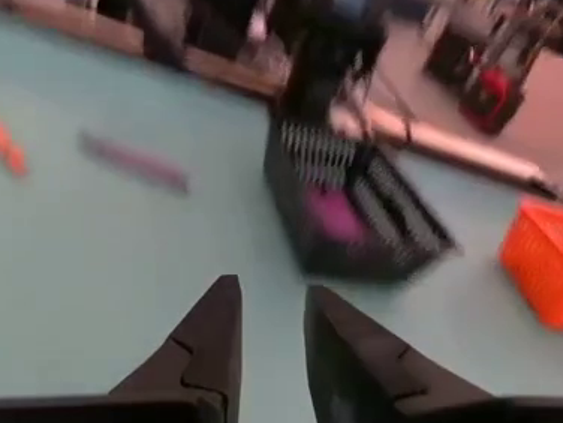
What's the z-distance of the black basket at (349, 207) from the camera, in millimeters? 438 millimeters.
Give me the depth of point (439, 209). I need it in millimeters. 517 millimeters.
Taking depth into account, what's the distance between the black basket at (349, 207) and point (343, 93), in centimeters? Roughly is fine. 14 centimeters.
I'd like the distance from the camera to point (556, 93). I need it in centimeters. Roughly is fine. 396 centimeters.
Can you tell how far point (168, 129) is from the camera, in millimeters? 423 millimeters.
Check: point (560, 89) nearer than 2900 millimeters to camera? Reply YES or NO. NO.
